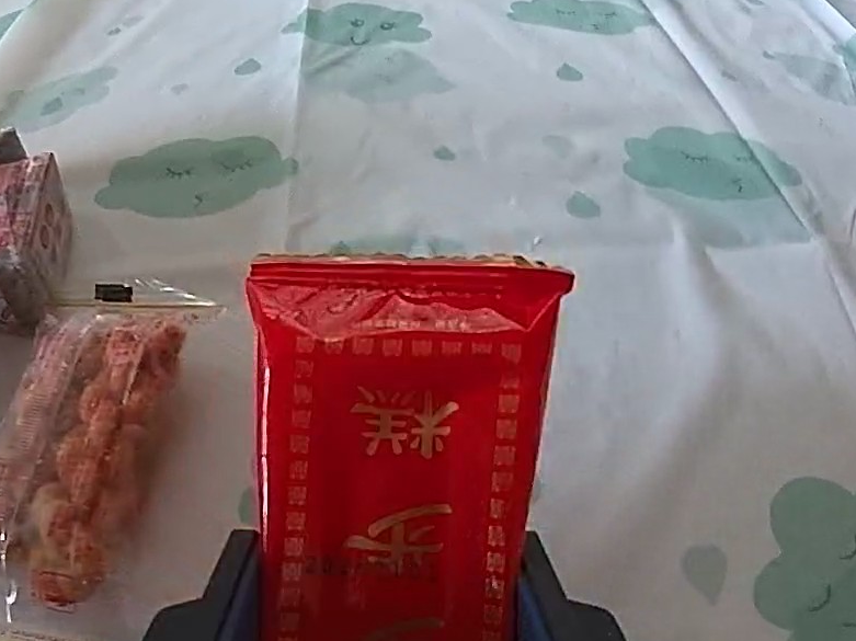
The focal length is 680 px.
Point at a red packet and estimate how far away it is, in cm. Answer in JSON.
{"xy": [398, 510], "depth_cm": 11.0}
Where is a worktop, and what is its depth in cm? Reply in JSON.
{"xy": [721, 292], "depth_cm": 18.3}
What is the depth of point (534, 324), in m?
0.116
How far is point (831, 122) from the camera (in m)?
0.237
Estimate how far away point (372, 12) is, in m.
0.288
